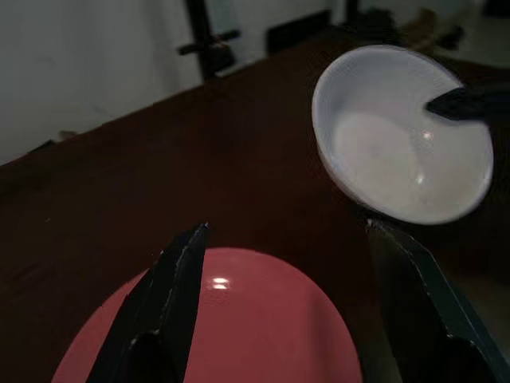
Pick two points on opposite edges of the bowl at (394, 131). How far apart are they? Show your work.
Physical size ≈ 15.2 cm
Edge pixels: (312, 100), (494, 169)
Apparent size = √((494 - 312)² + (169 - 100)²) = 195 px
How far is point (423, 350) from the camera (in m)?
0.071
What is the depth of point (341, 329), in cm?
21.6
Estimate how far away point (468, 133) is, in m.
0.274
